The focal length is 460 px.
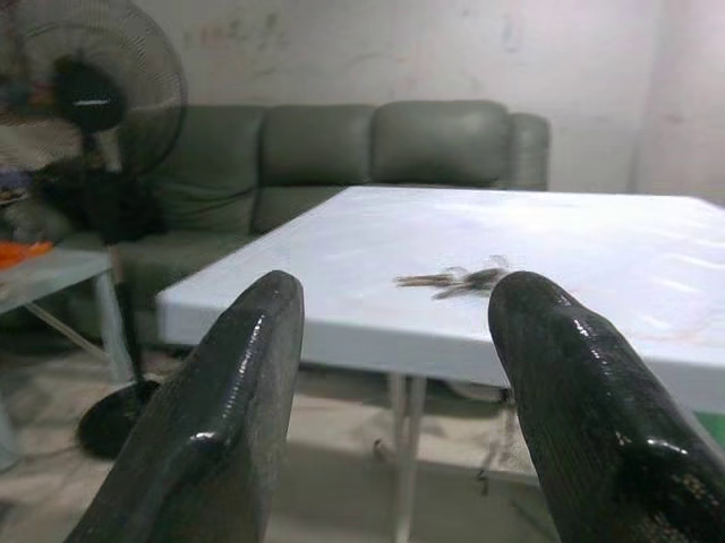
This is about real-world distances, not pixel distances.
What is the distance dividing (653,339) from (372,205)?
1.853 ft

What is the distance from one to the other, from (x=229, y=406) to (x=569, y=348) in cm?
5.0

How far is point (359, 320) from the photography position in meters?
0.371

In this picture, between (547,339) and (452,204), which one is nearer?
(547,339)

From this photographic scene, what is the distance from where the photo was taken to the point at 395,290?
1.449 ft

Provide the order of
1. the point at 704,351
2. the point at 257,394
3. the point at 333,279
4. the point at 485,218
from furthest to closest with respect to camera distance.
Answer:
1. the point at 485,218
2. the point at 333,279
3. the point at 704,351
4. the point at 257,394

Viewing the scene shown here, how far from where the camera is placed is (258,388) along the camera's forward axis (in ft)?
0.209

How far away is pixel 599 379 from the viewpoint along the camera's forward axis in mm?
62

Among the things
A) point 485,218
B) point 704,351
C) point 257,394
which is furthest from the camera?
point 485,218

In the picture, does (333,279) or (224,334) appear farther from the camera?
(333,279)

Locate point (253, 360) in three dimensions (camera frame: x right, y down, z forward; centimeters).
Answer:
(-1.6, 1.3, 6.6)

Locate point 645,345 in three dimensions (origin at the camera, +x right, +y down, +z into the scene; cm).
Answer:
(21.0, 5.9, 34.4)

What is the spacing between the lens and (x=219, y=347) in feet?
0.223

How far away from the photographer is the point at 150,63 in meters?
1.041

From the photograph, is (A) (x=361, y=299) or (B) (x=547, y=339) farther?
(A) (x=361, y=299)

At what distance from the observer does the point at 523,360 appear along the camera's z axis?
0.085 m

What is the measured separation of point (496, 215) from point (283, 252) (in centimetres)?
39.7

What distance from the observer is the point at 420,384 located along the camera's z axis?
33.17 inches

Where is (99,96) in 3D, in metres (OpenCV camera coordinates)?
(-0.545, -0.349, 0.929)

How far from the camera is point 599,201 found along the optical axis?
88.4 cm

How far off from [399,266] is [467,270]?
0.243ft

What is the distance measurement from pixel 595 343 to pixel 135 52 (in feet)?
3.949
